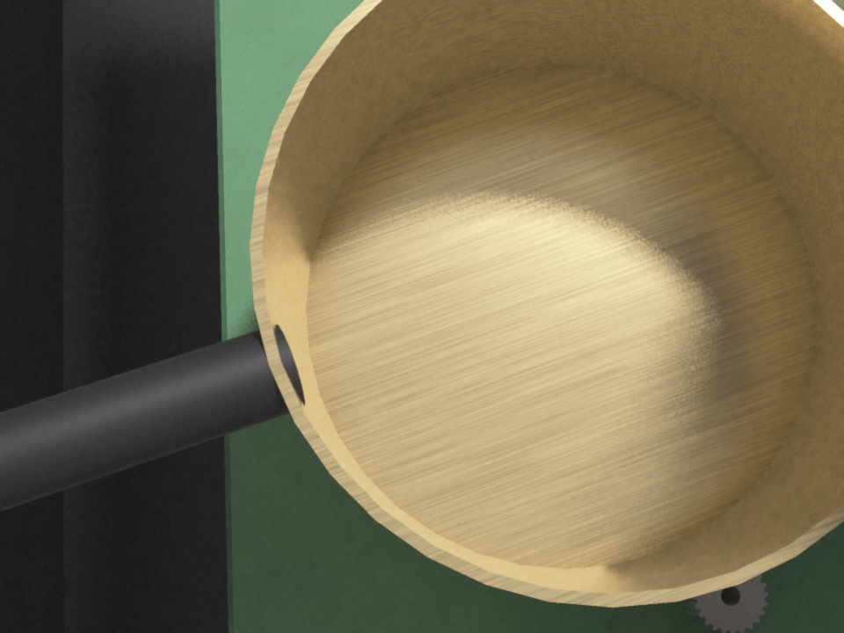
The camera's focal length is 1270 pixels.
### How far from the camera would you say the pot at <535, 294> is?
Approximately 39.6 centimetres.

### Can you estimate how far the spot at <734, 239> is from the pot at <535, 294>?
Approximately 6.5 centimetres.

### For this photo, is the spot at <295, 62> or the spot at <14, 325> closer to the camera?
Pretty sure it's the spot at <295, 62>.

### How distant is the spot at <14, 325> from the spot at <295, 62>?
roughly 57.6 centimetres

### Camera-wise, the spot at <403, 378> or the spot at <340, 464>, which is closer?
The spot at <340, 464>, by the look of it.

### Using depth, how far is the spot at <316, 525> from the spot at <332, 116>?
About 12.5 centimetres, straight-line.

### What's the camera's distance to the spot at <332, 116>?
Its depth is about 34.8 centimetres.

